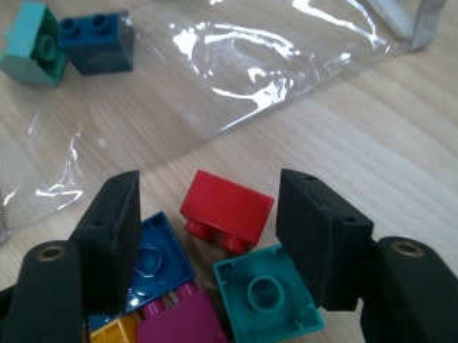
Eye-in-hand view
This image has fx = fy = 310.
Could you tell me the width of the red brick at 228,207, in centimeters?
The red brick at 228,207: about 3.1 centimeters.
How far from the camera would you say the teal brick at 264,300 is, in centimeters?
12.0 centimeters, roughly.
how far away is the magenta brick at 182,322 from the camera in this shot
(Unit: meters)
The magenta brick at 182,322 sits about 0.120 meters away.
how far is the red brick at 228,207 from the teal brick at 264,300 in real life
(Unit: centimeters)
The distance is about 3.9 centimeters.
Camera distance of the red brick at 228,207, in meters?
0.118 meters from the camera.
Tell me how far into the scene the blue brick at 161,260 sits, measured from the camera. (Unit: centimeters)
It's roughly 13.3 centimeters from the lens.
